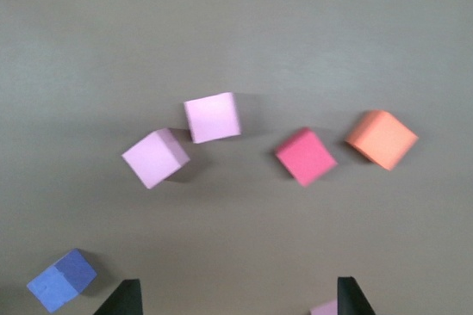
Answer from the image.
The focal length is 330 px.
1. If the pink block at pixel column 158, row 156 slid a bit leftward in the camera's view, would the room between it and the gripper become smaller or larger?
a: smaller
b: larger
b
2. The pink block at pixel column 158, row 156 lands on which side, right or left, if the image is flipped side-to-side?
a: left
b: right
b
